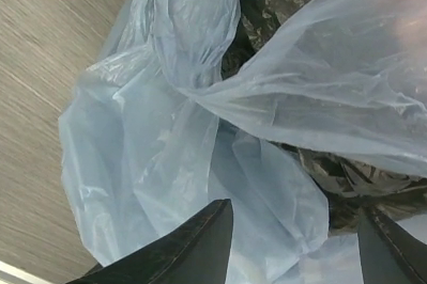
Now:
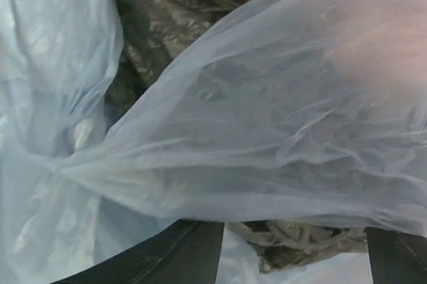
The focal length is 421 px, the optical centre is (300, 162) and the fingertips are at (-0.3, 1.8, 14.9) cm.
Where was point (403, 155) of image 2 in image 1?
out of view
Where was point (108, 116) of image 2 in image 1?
[224, 71]
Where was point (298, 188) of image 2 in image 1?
[375, 131]
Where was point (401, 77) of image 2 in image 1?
out of view
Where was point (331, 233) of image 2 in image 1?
[391, 180]
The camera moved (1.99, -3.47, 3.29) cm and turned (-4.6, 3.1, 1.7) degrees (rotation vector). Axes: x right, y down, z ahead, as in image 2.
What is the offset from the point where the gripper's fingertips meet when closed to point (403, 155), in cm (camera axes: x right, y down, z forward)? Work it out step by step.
In image 1: out of view, so can't triangulate
Estimated depth ≈ 13.7 cm
Right of the camera = (x - centre x) × depth / focal length = (403 - 300) × 13.7 / 421 = 3.4 cm
Down from the camera = (y - centre y) × depth / focal length = (155 - 162) × 13.7 / 421 = -0.2 cm
Offset = (right, down, depth) - fingertips = (3.4, -0.2, 13.7) - (-0.3, 1.8, 14.9) = (3.7, -2.0, -1.2) cm
Between the fingers? no
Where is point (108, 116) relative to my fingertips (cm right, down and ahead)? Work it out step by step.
In image 1: (224, 71)
Lens distortion: small
With the camera's turn undone = (224, 71) rotated by (4.6, -3.1, -1.7) degrees = (195, 36)
Disparity in x = 195 - 108 = 87 px
Pixels from centre = 195 - 300 = -105 px
Depth = (focal length × move right - pixels from centre × move ahead) / disparity = (421 × 1.99 - (-105) × 3.29) / 87 = (837.79 - (-345.45)) / 87 = 1183.24 / 87 = 13.6 cm
Right of the camera = (x - centre x) × depth / focal length = (108 - 300) × 13.6 / 421 = -6.2 cm
Down from the camera = (y - centre y) × depth / focal length = (116 - 162) × 13.6 / 421 = -1.5 cm
Offset = (right, down, depth) - fingertips = (-6.2, -1.5, 13.6) - (-0.3, 1.8, 14.9) = (-5.9, -3.3, -1.3) cm
Between the fingers? no
